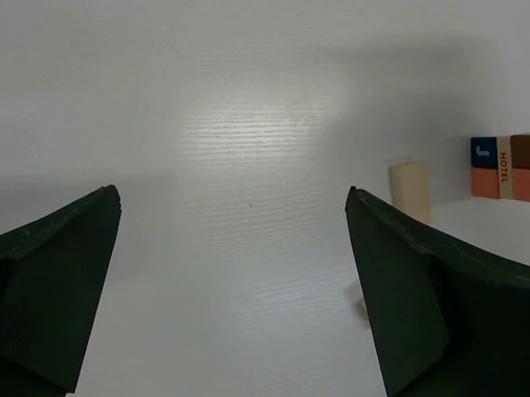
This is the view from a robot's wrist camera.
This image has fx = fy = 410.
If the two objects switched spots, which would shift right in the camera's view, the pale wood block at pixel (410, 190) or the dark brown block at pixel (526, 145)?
The pale wood block.
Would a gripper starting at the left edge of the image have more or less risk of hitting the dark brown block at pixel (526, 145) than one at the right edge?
Less.
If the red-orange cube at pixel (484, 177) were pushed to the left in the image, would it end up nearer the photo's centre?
Yes.
